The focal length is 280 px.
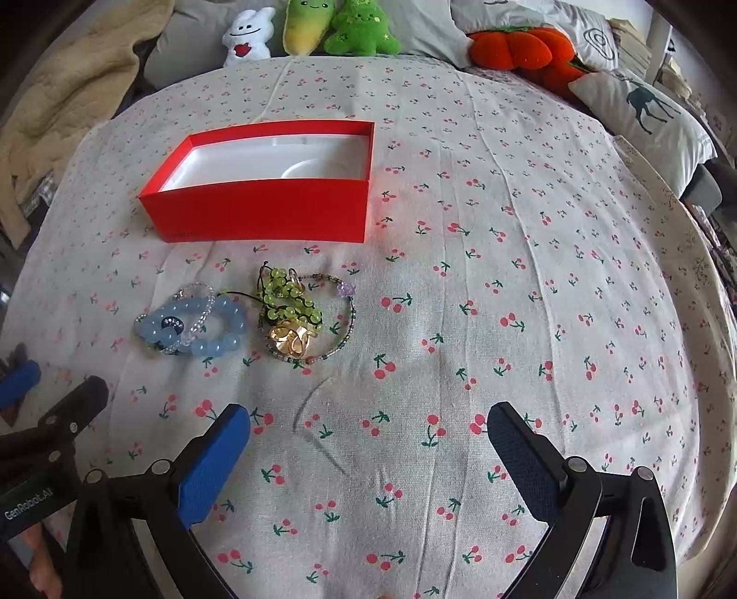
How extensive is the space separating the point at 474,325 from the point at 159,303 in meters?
0.22

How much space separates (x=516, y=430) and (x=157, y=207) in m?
0.25

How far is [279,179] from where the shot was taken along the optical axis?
147 mm

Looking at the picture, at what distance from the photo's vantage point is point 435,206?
0.22 metres

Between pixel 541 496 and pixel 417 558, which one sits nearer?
pixel 541 496

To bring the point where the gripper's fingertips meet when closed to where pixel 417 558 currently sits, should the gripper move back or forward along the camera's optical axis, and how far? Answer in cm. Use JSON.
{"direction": "back", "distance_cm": 2.4}

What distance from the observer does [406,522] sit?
11.4 cm

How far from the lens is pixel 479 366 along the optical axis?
0.522 feet

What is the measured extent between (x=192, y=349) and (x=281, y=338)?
0.06 metres

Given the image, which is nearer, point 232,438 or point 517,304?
point 232,438

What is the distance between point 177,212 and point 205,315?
0.289ft

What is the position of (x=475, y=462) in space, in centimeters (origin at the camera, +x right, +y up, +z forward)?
(5.5, -7.2, 12.9)

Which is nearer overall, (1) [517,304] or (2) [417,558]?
(2) [417,558]

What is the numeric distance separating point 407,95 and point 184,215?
1.098 feet

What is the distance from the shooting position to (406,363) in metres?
0.16

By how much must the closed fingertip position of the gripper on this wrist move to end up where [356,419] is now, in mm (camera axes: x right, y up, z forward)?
(-8, -12, 11)

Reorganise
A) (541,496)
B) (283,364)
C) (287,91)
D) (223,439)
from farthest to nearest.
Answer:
1. (287,91)
2. (283,364)
3. (223,439)
4. (541,496)

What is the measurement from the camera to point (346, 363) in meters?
0.16

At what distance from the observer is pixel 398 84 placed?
30.1 centimetres

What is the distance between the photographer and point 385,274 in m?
0.18

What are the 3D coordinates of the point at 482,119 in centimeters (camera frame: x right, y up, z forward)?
(15.9, 28.9, 30.1)

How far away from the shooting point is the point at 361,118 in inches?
10.80

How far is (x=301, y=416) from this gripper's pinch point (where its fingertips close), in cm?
4.0

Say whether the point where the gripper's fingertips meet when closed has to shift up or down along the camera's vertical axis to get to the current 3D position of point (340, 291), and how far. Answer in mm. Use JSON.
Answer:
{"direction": "up", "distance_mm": 57}

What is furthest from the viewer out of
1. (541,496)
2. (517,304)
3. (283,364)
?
(517,304)

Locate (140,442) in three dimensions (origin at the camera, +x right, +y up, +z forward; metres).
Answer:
(-0.141, -0.072, 0.120)

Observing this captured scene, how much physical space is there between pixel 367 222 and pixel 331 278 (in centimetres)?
6.0
